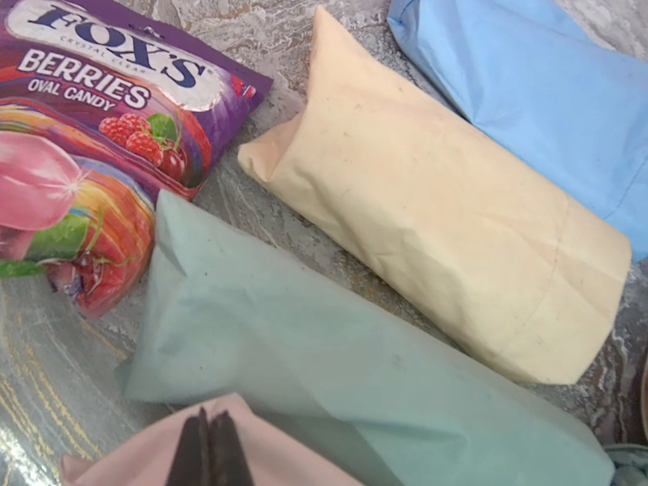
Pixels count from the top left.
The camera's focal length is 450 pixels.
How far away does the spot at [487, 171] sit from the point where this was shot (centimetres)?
21.5 centimetres.

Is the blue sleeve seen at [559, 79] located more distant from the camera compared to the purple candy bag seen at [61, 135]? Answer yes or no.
Yes.

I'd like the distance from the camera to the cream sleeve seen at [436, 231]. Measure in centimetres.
20.0 centimetres.

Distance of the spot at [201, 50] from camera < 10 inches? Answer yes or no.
Yes.

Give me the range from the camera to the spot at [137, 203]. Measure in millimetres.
140 millimetres.

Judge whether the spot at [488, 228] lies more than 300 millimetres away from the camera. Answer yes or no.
No.

